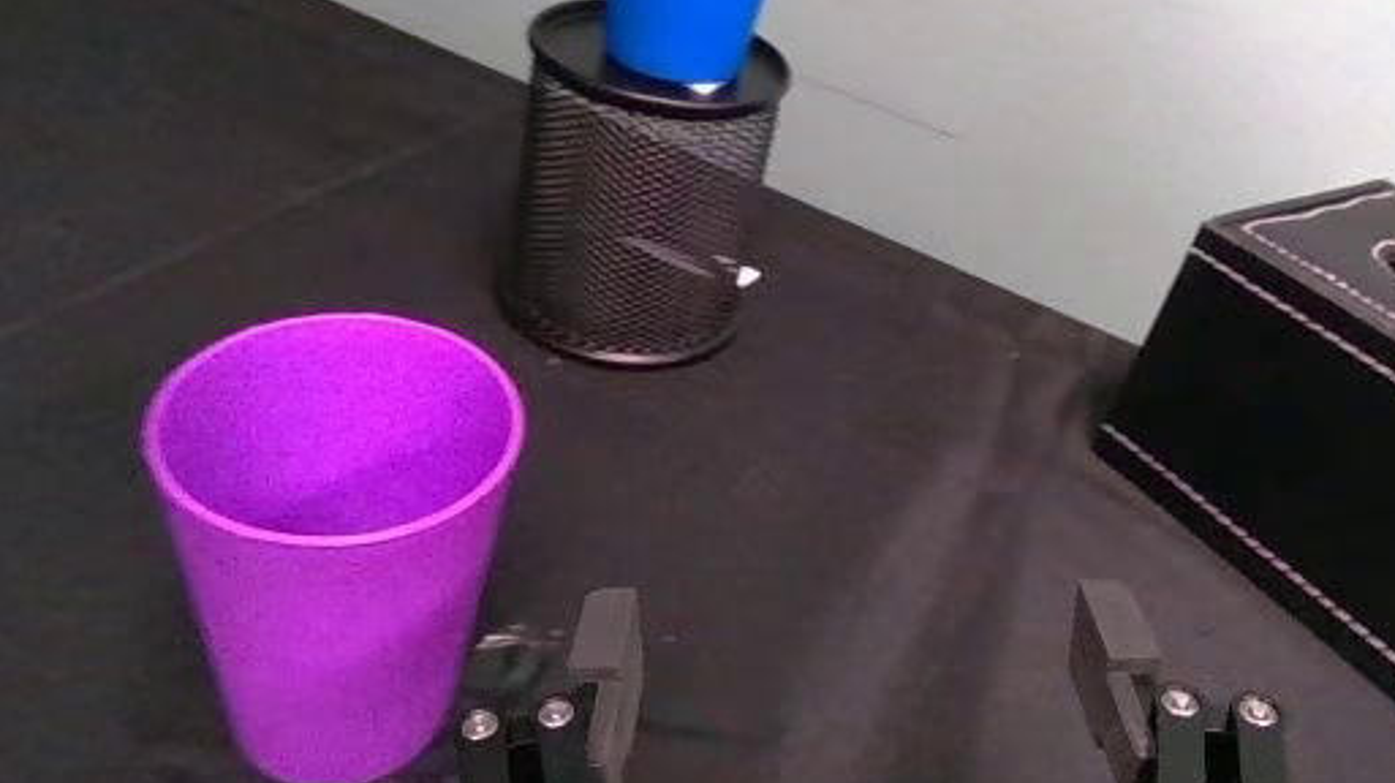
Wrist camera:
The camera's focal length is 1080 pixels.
What length does the purple cup at (330, 452) have? Use inches. Format: JSON
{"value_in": 3.6}

Measure the width of the purple cup at (330, 452) from the image. Use inches. Format: JSON
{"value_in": 2.2}

